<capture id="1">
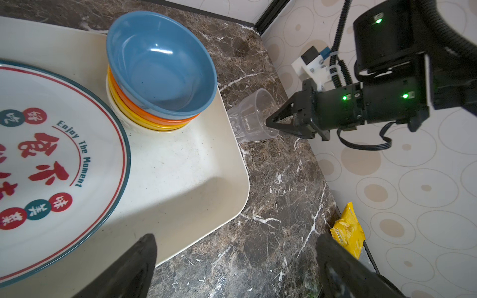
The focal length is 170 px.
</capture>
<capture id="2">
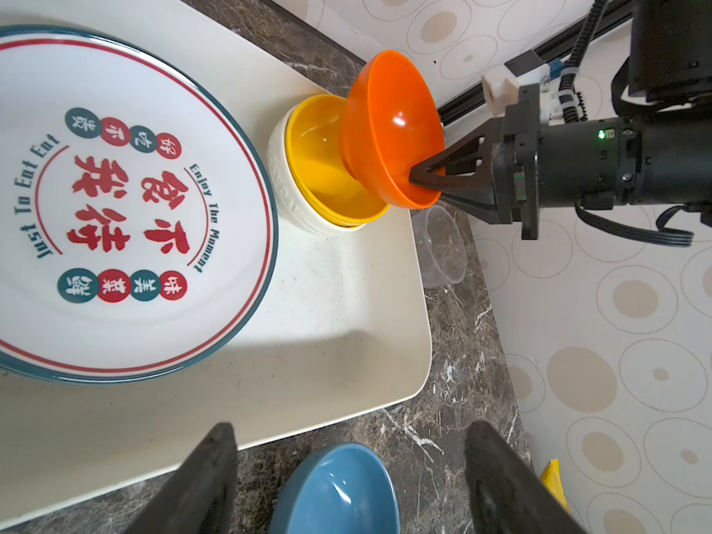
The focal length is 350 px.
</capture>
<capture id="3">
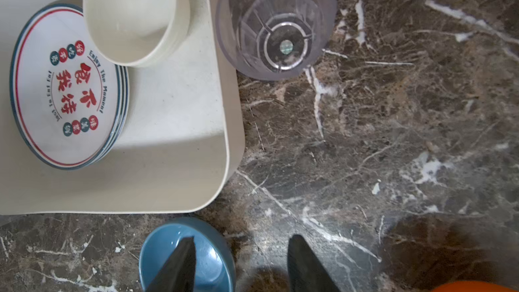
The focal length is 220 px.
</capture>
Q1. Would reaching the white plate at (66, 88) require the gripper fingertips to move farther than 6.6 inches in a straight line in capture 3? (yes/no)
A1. yes

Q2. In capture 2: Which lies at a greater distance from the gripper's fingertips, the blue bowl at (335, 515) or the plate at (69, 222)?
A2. the blue bowl

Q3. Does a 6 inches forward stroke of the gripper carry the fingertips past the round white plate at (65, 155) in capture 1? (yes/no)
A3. yes

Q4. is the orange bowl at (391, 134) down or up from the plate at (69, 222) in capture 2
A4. up

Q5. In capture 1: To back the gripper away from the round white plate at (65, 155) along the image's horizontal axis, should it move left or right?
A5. right

